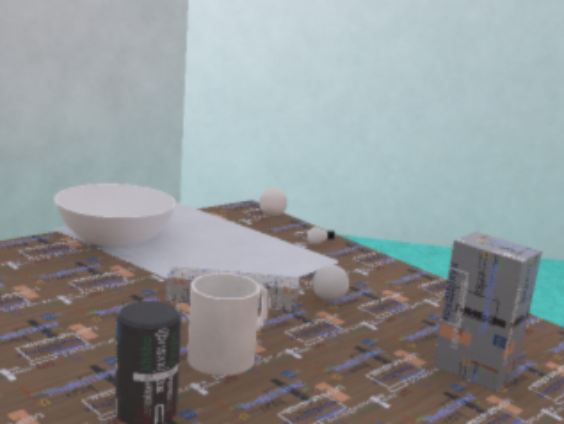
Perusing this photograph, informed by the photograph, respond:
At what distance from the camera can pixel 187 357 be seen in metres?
1.00

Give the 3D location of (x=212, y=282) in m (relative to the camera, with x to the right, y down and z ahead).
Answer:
(-0.087, 0.091, 1.015)

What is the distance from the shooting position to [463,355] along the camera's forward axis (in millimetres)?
996

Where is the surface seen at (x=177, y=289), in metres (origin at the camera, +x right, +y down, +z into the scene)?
(-0.151, 0.114, 1.160)

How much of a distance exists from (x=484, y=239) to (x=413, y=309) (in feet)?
0.84

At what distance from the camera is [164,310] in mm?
849

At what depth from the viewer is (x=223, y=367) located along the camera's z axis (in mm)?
966

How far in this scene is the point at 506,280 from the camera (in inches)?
36.92

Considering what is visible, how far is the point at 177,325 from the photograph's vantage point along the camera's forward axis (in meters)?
0.83

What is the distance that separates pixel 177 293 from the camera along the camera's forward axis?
1162 mm

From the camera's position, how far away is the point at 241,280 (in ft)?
3.33

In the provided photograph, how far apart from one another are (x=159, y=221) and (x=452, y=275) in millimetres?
549

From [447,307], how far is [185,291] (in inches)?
15.29
